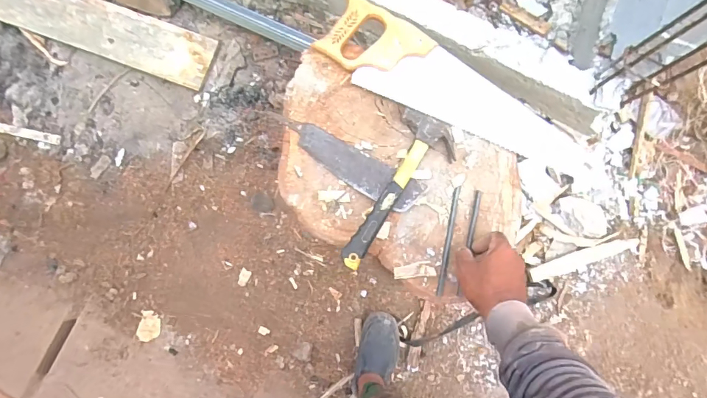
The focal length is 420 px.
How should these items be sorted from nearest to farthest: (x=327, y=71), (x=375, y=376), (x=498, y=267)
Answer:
(x=498, y=267) → (x=327, y=71) → (x=375, y=376)

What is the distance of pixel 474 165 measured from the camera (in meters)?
0.662

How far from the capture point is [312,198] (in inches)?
26.80

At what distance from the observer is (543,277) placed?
118.1 cm

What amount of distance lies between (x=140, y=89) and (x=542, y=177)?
4.059ft

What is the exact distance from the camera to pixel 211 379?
129.4 centimetres

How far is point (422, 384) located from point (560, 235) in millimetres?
578

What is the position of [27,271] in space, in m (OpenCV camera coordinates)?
(-1.064, 0.237, 1.375)

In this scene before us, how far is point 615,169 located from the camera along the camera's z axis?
1277mm

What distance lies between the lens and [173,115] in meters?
1.300

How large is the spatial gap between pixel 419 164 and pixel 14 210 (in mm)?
1412

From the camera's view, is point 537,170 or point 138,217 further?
point 138,217

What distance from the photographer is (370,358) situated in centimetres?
114.6

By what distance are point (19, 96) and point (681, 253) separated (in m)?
2.187

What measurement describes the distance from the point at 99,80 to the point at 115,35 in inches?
5.99

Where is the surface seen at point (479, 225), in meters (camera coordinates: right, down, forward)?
(0.197, 0.041, 0.660)

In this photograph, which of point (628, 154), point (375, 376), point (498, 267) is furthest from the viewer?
point (628, 154)

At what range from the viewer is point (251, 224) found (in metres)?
1.256

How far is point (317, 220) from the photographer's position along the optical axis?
681 millimetres

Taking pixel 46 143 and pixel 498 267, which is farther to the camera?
pixel 46 143

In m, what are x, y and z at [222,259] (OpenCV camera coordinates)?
(-0.391, 0.179, 1.253)

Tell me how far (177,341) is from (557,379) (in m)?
1.189

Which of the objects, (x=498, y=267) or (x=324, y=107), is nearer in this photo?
(x=498, y=267)
